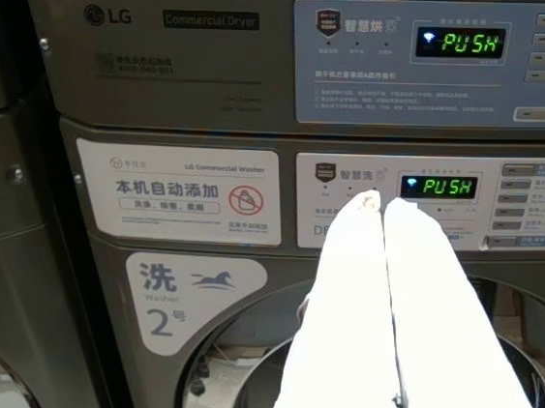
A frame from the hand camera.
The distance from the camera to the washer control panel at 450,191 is 57.7 cm.
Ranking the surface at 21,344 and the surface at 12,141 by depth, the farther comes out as the surface at 21,344.
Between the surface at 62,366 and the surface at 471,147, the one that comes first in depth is the surface at 471,147.
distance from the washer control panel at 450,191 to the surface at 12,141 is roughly 41.9 cm
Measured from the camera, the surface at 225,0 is 50.6 cm away.
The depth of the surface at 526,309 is 65.8 cm.
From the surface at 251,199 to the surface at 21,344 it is 36.1 cm.
